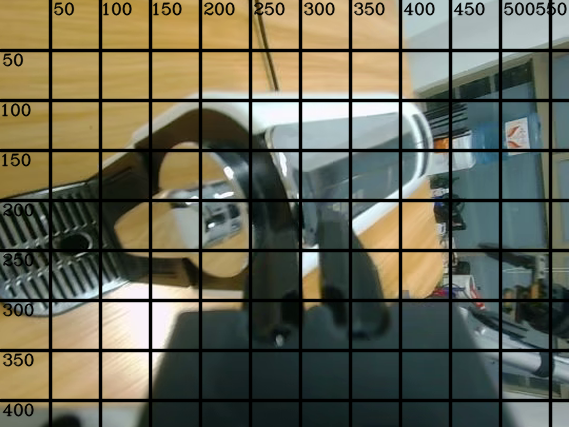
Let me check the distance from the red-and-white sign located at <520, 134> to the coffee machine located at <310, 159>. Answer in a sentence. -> From the red-and-white sign located at <520, 134> to the coffee machine located at <310, 159> it is 2.212 metres.
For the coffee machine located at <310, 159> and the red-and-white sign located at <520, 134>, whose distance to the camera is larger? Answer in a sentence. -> Between the coffee machine located at <310, 159> and the red-and-white sign located at <520, 134>, the greater distance from the camera belongs to the red-and-white sign.
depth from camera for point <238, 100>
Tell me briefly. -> The range from the camera to point <238, 100> is 0.132 metres.
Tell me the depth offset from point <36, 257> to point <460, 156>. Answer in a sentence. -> Measured from the camera, point <460, 156> sits behind point <36, 257> by 1.755 metres.
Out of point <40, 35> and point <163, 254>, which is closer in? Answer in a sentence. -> In this photo, of point <40, 35> and point <163, 254>, the one closer to the camera is point <163, 254>.
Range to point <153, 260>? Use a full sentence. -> The distance between the camera and point <153, 260> comes out to 0.213 metres.
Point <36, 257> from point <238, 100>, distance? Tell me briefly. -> distance from point <36, 257> to point <238, 100> is roughly 0.186 metres
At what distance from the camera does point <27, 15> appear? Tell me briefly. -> The scene depth at point <27, 15> is 0.252 metres.
